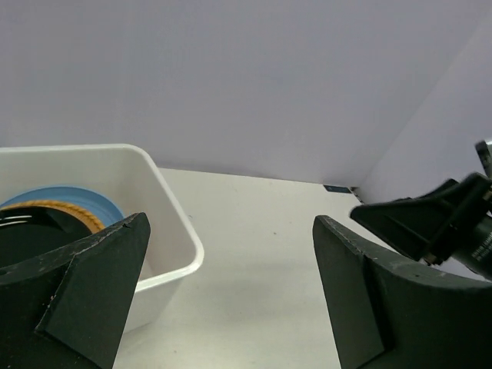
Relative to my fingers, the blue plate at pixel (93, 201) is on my left.
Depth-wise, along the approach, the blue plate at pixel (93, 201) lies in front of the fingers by 0.204 metres.
